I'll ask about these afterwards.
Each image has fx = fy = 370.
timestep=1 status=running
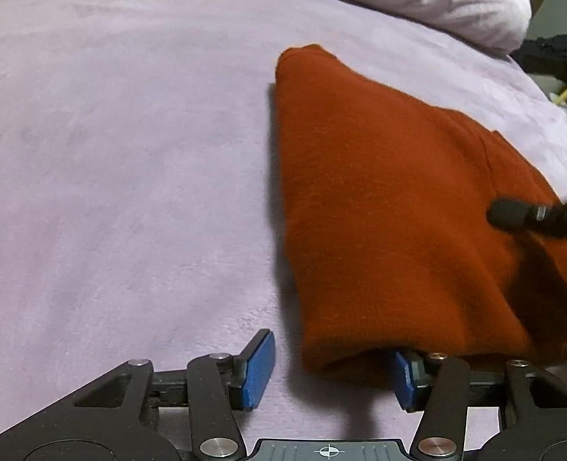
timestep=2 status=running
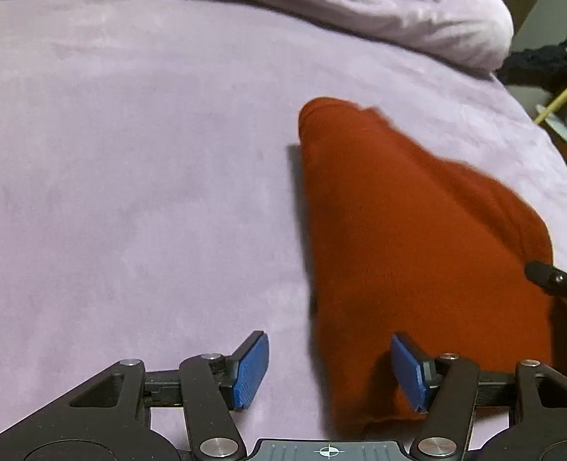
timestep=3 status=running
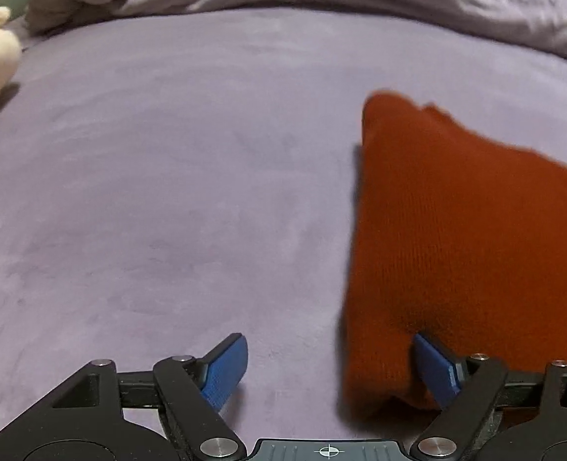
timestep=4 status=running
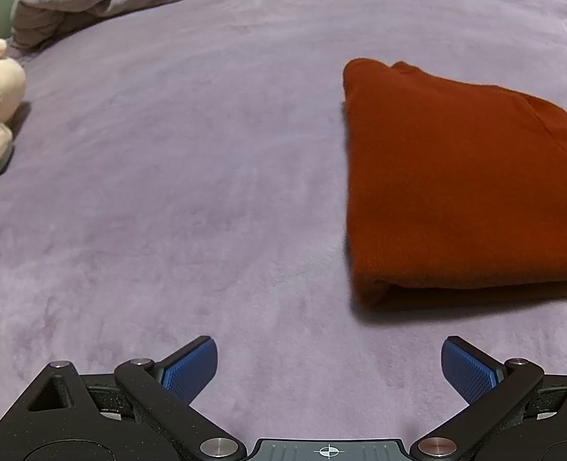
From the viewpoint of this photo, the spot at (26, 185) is 432 millimeters away.
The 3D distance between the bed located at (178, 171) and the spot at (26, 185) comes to 269 millimeters.
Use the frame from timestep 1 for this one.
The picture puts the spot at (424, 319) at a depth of 118 millimeters.
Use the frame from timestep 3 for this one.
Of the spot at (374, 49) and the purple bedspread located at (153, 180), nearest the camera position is the purple bedspread located at (153, 180).
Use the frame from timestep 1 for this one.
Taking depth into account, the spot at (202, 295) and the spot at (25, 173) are 146 millimeters apart.
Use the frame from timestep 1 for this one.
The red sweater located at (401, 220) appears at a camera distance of 152 millimeters.
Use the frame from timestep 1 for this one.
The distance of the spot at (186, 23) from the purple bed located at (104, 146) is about 234 millimeters.
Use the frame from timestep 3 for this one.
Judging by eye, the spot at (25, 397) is 171 millimeters from the camera.
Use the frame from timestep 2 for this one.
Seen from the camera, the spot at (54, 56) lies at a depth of 358 millimeters.
